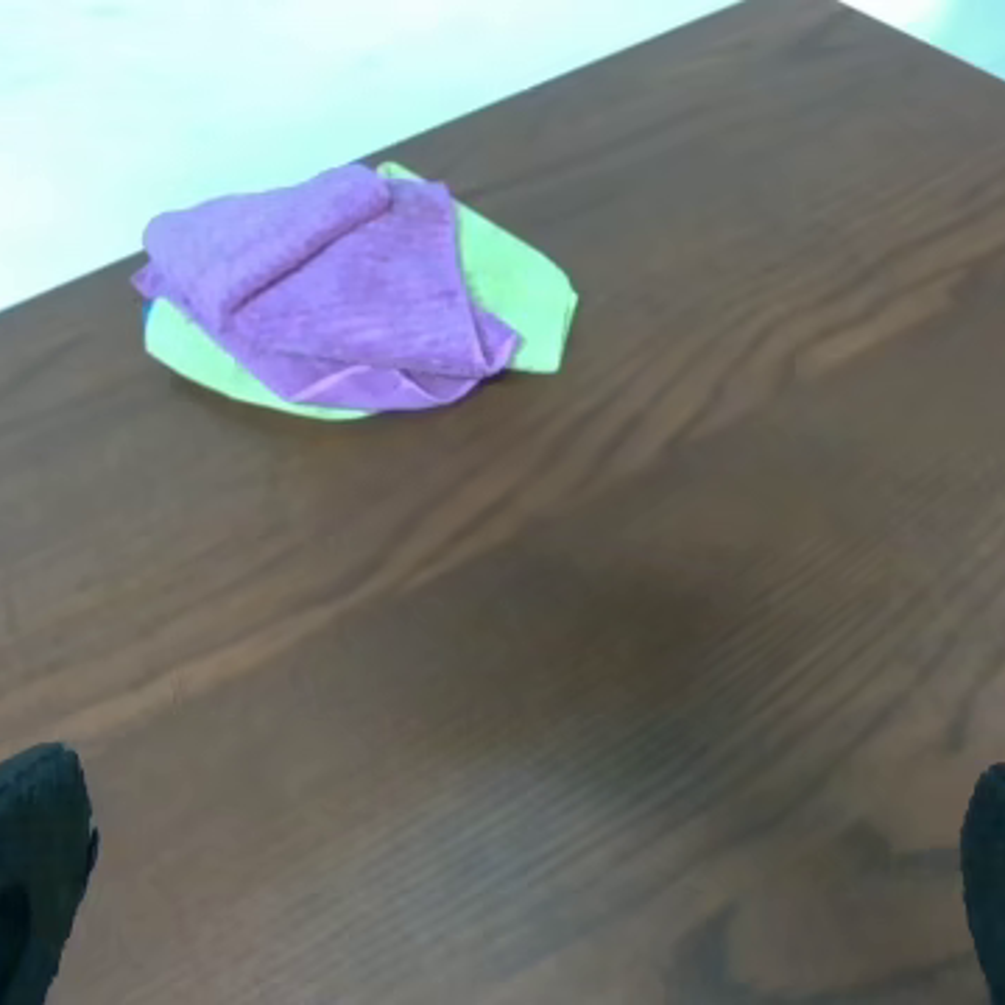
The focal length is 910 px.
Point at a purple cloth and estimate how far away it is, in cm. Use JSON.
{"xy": [308, 269], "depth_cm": 45.2}
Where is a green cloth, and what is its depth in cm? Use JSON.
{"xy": [517, 283], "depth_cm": 48.5}
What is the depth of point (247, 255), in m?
0.454
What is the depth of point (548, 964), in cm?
30.8
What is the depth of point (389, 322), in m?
0.445
